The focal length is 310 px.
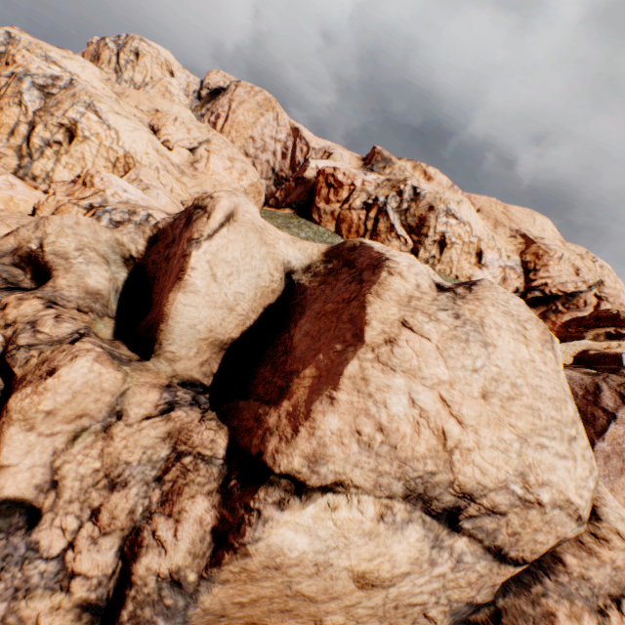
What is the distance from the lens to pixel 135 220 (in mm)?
23906

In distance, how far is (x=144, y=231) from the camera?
592 centimetres

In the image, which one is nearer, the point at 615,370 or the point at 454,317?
the point at 454,317

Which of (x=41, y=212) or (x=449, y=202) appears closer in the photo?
(x=41, y=212)

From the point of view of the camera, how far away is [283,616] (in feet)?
8.35

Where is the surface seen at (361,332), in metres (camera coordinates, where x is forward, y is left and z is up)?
(3.12, -0.49, -0.20)

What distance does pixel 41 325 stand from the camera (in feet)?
12.3

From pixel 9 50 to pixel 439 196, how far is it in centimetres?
6607

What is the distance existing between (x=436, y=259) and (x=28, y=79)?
60.3 metres

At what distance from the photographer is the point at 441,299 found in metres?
3.34

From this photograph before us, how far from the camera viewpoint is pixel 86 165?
118 feet

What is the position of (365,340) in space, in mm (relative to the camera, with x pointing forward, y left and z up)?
(3037, -517, -270)

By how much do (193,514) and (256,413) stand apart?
0.96 m

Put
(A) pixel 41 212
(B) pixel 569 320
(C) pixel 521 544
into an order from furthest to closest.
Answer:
(A) pixel 41 212 > (B) pixel 569 320 > (C) pixel 521 544

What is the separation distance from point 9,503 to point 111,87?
80521 millimetres

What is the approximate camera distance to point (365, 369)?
2861mm

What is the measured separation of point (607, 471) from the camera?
4852mm

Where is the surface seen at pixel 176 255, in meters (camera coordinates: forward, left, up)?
(4.69, 2.05, 0.86)

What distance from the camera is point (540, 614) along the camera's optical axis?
2.66m

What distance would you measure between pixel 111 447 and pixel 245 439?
50.3 inches

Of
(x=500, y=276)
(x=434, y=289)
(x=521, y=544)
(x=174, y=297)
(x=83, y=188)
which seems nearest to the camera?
(x=521, y=544)

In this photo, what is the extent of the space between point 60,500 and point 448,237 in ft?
196
